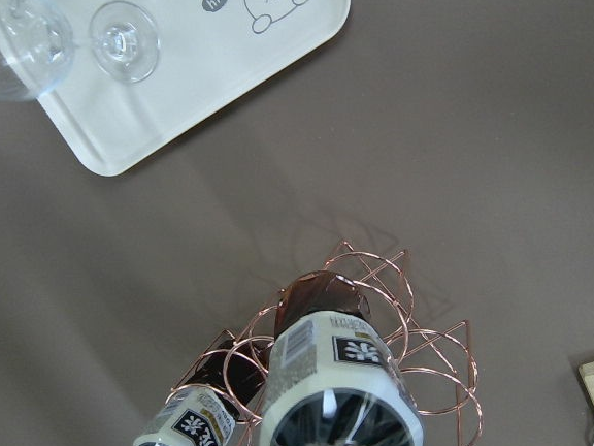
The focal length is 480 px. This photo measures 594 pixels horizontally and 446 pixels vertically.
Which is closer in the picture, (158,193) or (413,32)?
(413,32)

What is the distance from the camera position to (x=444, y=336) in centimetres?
46.9

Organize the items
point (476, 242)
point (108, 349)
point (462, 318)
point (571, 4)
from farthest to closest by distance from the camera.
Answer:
point (108, 349), point (462, 318), point (476, 242), point (571, 4)

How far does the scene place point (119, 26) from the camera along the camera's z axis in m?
0.437

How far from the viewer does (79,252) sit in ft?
1.752

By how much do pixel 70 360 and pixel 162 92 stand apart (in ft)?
1.179

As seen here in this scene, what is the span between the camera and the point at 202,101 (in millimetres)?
446

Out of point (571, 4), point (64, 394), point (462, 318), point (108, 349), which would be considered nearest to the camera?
point (571, 4)

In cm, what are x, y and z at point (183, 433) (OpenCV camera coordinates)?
(-8.9, 16.4, 37.3)

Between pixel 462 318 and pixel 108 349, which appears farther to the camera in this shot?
pixel 108 349

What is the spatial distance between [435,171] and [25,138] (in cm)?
41.4

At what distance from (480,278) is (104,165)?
38.6cm

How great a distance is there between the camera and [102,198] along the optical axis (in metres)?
0.505

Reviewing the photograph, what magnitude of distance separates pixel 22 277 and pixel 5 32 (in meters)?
0.370

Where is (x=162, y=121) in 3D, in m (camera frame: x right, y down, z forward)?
(-0.129, -0.098, 0.461)

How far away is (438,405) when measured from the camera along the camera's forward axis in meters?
0.507

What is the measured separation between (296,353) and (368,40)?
28.9 centimetres

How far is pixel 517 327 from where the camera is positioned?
459 millimetres

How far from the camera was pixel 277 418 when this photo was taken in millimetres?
177

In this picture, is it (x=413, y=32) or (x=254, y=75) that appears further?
(x=254, y=75)

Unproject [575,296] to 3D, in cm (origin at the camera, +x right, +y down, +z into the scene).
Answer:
(25.9, 6.9, 43.7)

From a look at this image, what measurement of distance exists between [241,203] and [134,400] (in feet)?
0.996

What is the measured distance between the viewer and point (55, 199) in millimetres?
517
